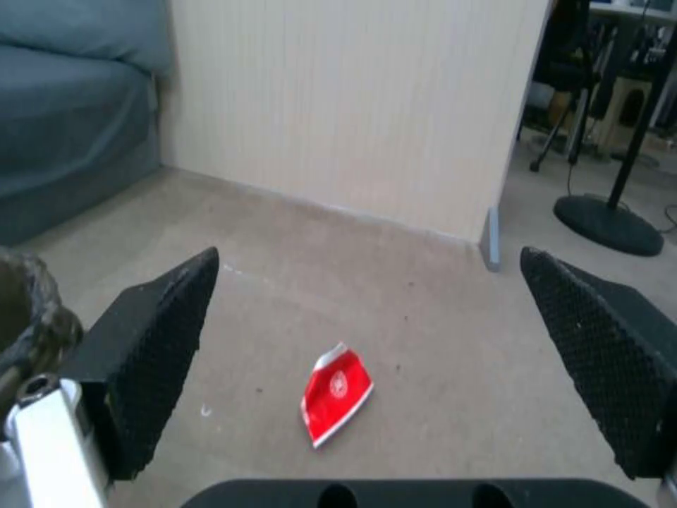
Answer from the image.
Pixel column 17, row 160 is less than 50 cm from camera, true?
No.
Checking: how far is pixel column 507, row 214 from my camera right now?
147.0 cm.
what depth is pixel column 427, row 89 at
105.9 cm.
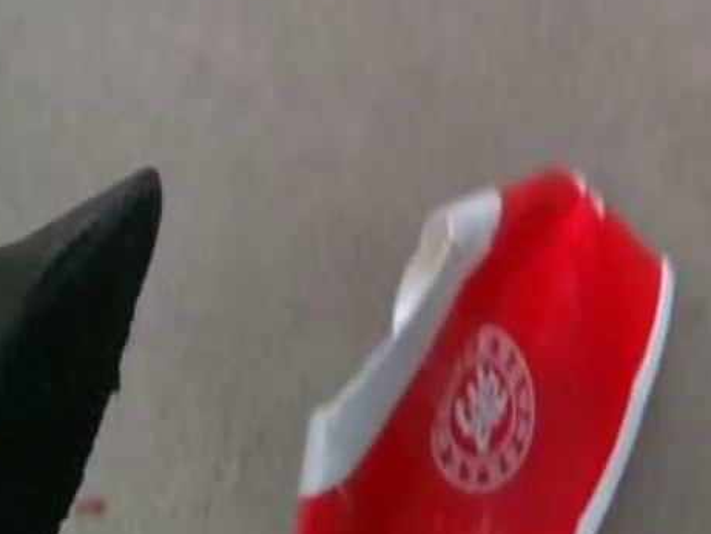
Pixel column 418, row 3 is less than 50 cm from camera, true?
Yes.
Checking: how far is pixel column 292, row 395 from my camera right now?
27.0 cm.
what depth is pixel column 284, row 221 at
29.5 cm.
